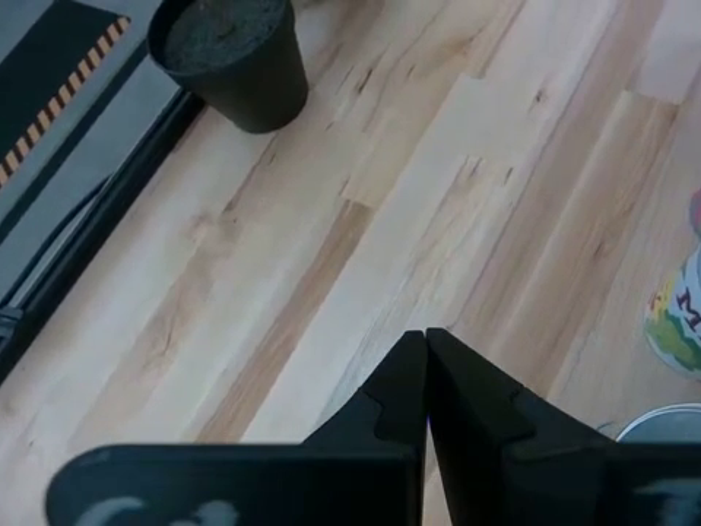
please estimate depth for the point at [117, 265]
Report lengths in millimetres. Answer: It's about 446 millimetres away.
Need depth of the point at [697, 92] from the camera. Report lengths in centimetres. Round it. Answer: Estimated at 31 centimetres.
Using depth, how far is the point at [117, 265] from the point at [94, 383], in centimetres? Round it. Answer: About 11 centimetres apart.
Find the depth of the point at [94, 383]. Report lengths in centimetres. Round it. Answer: 41 centimetres, roughly.
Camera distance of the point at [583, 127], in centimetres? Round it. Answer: I'd say 37 centimetres.
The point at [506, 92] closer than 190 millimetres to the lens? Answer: No
